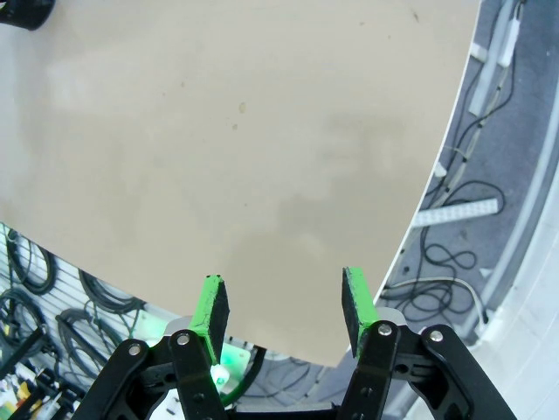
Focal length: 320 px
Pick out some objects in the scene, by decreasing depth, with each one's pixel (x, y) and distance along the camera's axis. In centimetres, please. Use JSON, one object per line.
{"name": "coiled black cable", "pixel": [433, 299], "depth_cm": 132.4}
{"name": "white cable", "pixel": [478, 303], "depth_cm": 129.7}
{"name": "white power strip", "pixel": [455, 213], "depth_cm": 122.4}
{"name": "white cable", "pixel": [451, 184], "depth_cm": 120.0}
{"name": "coiled black cable", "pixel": [72, 342], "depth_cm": 63.1}
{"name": "coiled black cable", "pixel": [37, 285], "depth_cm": 60.7}
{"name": "coiled black cable", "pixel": [93, 288], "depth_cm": 57.6}

